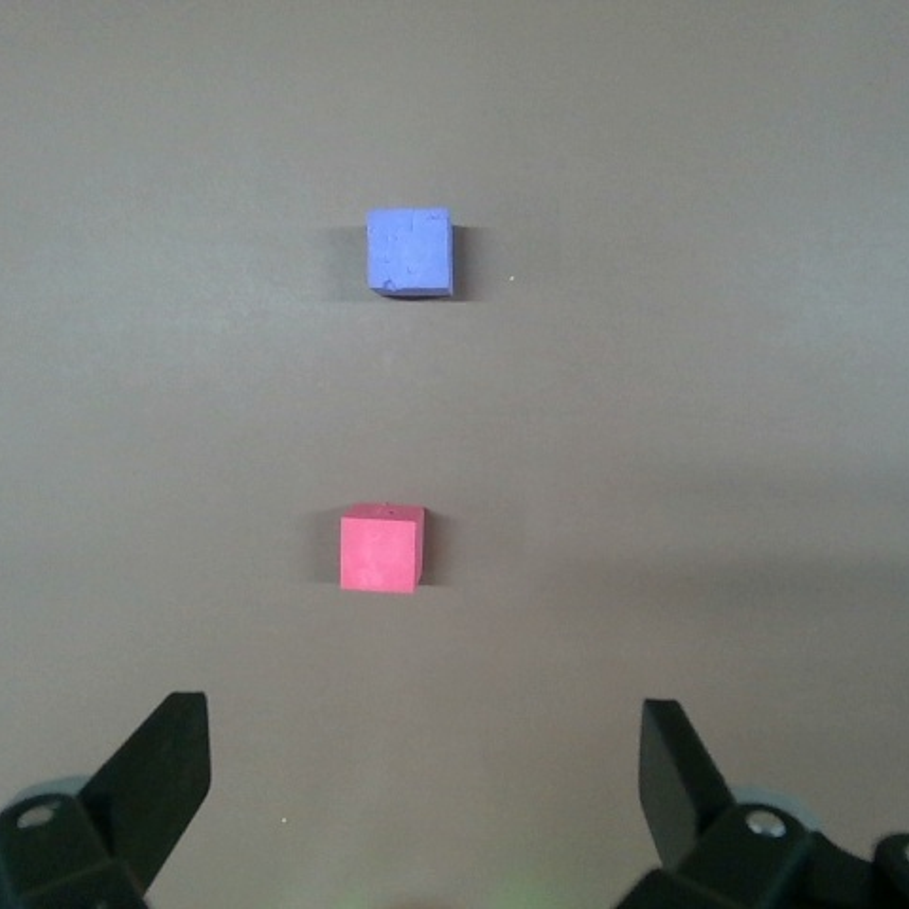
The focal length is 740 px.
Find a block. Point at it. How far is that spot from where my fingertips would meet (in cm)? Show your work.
Where the fingertips would meet: at (425, 740), depth ≈ 16.4 cm
Block: at (409, 237), depth ≈ 55.2 cm
Ahead = object depth − fingertip depth = 55.2 − 16.4 = 38.8 cm
Right of the fingertips ≈ -3.6 cm
Down from the fingertips ≈ -23.1 cm
Straight-line distance = √(ahead² + right² + down²) = √(38.8² + (-3.6)² + (-23.1)²) = 45.3 cm
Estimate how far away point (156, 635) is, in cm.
66.0
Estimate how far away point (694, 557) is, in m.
0.634
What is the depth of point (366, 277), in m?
0.615
